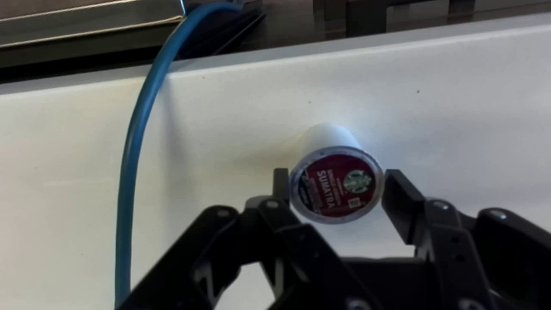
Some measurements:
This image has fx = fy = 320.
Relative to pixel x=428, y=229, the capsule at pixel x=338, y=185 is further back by 2.6 in.
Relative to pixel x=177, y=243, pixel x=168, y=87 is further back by 3.7 in.
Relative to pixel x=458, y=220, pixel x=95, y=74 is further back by 3.9 in.
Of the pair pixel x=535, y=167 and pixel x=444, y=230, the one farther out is pixel x=535, y=167.
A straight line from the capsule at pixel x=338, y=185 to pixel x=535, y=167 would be 5.7 in long.
